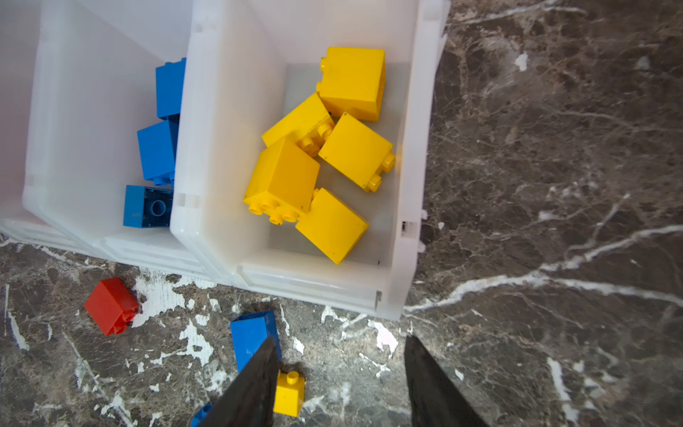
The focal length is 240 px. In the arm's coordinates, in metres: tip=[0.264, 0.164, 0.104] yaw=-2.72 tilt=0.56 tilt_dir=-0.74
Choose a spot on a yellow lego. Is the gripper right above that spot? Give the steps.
Yellow lego: pixel (354, 150)
Spot straight below the gripper: (358, 304)
Gap right in the image ≈ -0.002 m
Gap up in the image ≈ 0.092 m
Image right, in the arm's axes = (cos(yaw), sin(yaw)) = (cos(-2.72), sin(-2.72)) = (-0.912, -0.409)
Image up, in the arm's axes = (-sin(yaw), cos(yaw)) = (0.409, -0.912)
Move = gap right * image right + gap up * image up = -0.002 * (-0.912, -0.409) + 0.092 * (0.409, -0.912) = (0.039, -0.083) m
Target = tip + move = (0.264, 0.164) + (0.039, -0.083) = (0.303, 0.081) m
Distance to move = sqrt(0.039^2 + (-0.083)^2) = 0.092 m
Lined up (within 0.02 m)? 0.092 >= 0.02, so no
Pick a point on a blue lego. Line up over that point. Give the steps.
Blue lego: pixel (252, 328)
Spot straight below the gripper: (358, 304)
Gap right in the image ≈ -0.088 m
Gap up in the image ≈ -0.030 m
Image right, in the arm's axes = (cos(yaw), sin(yaw)) = (cos(-2.72), sin(-2.72)) = (-0.912, -0.409)
Image up, in the arm's axes = (-sin(yaw), cos(yaw)) = (0.409, -0.912)
Move = gap right * image right + gap up * image up = -0.088 * (-0.912, -0.409) + (-0.030) * (0.409, -0.912) = (0.068, 0.063) m
Target = tip + move = (0.264, 0.164) + (0.068, 0.063) = (0.332, 0.227) m
Distance to move = sqrt(0.068^2 + 0.063^2) = 0.093 m
Lined up before moving (within 0.02 m)? 0.093 >= 0.02, so no
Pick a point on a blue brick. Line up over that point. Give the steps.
Blue brick: pixel (171, 72)
Spot straight below the gripper: (358, 304)
Gap right in the image ≈ -0.145 m
Gap up in the image ≈ 0.159 m
Image right, in the arm's axes = (cos(yaw), sin(yaw)) = (cos(-2.72), sin(-2.72)) = (-0.912, -0.409)
Image up, in the arm's axes = (-sin(yaw), cos(yaw)) = (0.409, -0.912)
Move = gap right * image right + gap up * image up = -0.145 * (-0.912, -0.409) + 0.159 * (0.409, -0.912) = (0.197, -0.086) m
Target = tip + move = (0.264, 0.164) + (0.197, -0.086) = (0.461, 0.078) m
Distance to move = sqrt(0.197^2 + (-0.086)^2) = 0.215 m
Lined up before moving (within 0.02 m)? 0.215 >= 0.02, so no
